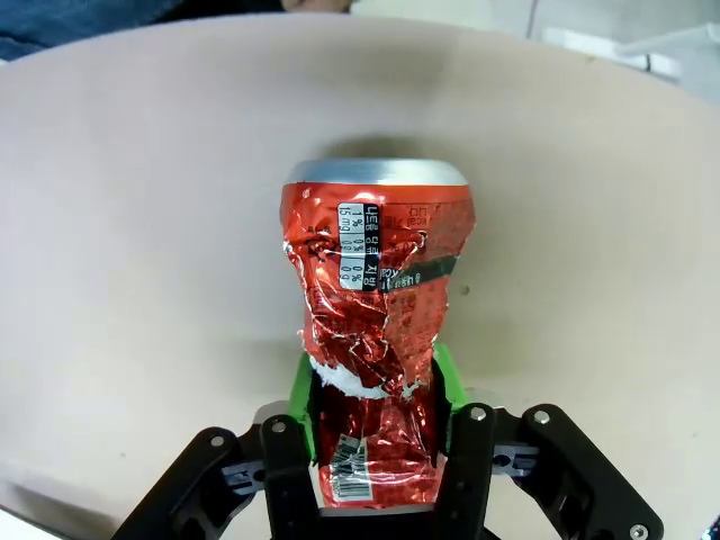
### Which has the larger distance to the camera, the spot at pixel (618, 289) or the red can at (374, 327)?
The spot at pixel (618, 289).

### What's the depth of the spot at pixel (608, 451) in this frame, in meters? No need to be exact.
0.18 m.

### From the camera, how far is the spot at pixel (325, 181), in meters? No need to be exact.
0.10 m.

